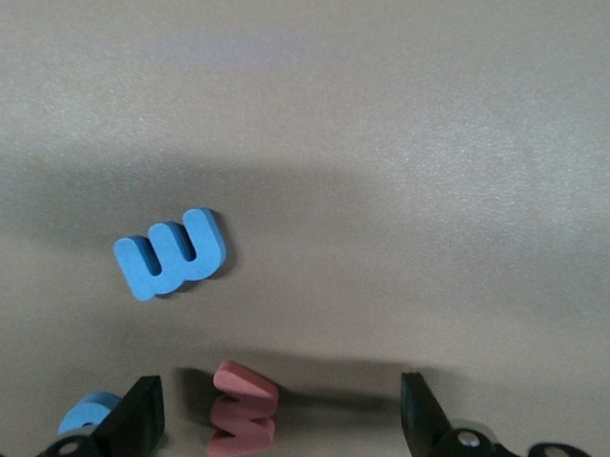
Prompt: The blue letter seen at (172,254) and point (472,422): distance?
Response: 0.126 m

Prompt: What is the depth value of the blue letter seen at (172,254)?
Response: 0.142 m

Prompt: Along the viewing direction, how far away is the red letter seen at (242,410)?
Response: 0.148 m

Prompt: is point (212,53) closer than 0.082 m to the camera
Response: No

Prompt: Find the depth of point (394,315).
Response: 0.148 m

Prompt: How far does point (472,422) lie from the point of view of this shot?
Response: 0.149 m

